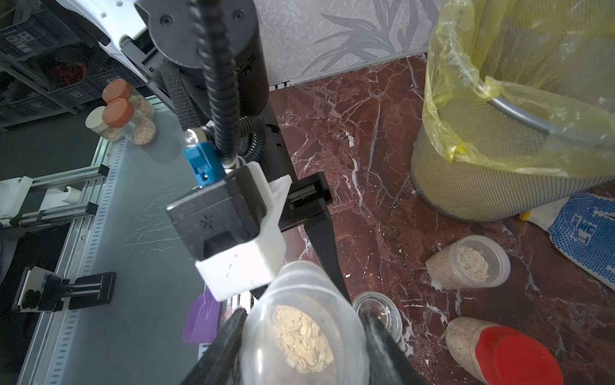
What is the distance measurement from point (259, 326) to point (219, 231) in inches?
1.50

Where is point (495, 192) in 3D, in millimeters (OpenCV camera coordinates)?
(282, -2, 312)

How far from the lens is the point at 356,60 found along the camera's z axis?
687 millimetres

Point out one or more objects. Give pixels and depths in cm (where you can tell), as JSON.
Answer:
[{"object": "clear lid", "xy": [304, 299]}, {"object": "red-capped jar", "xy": [512, 356], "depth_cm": 24.6}]

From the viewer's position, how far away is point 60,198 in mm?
685

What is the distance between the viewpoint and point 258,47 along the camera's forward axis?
12.7 centimetres

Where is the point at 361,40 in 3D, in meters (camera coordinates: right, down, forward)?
(0.180, -0.419, 0.636)

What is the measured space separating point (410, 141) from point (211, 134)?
20.33 inches

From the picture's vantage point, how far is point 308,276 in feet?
0.305

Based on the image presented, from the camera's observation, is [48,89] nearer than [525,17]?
No

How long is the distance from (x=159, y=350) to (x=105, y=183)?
0.510m

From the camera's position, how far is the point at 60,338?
1.700 feet

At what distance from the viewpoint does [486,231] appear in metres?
0.410

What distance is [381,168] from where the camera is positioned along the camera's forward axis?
19.64 inches

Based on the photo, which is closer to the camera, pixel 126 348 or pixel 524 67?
pixel 524 67

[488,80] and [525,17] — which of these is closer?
[488,80]

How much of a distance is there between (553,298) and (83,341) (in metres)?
0.950

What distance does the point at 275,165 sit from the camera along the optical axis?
0.582 ft
